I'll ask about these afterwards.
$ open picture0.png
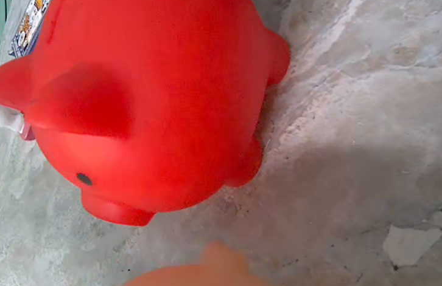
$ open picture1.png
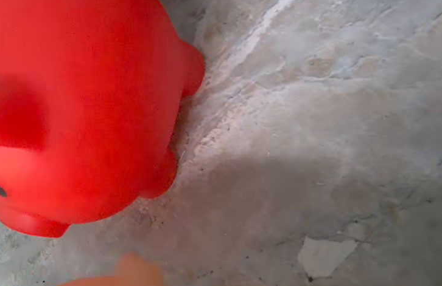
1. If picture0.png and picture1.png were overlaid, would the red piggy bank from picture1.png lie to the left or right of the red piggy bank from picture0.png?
left
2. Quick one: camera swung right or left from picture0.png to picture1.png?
right
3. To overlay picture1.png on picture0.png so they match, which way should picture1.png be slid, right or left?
right
